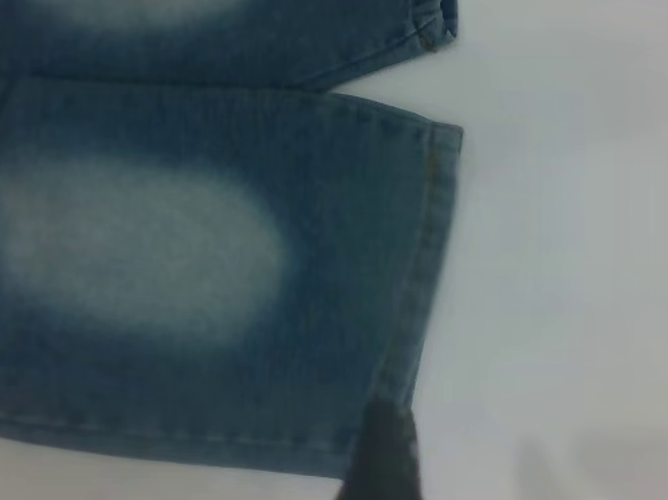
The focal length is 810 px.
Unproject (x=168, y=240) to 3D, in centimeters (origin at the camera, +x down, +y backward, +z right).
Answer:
(-0.5, -45.1, -9.2)

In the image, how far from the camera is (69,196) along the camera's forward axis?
467 millimetres

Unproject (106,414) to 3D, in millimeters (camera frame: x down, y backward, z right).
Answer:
(88, -435, -121)

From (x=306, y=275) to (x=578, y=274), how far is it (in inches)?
5.49

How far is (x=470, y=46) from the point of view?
455 millimetres

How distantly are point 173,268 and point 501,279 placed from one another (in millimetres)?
176

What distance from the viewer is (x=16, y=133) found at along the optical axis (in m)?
0.483

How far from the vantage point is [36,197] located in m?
0.470

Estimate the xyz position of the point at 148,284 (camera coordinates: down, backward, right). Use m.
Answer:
(0.019, -0.448, -0.102)

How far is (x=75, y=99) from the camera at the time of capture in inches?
18.93

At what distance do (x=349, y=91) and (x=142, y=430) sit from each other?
216 millimetres

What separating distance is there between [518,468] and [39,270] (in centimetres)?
27.9

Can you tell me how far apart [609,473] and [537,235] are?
12.1cm

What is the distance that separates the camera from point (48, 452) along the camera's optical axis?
17.30 inches

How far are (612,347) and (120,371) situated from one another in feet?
0.835

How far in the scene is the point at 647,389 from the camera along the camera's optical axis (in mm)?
402

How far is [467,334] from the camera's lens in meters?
0.421

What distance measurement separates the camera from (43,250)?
0.463 metres
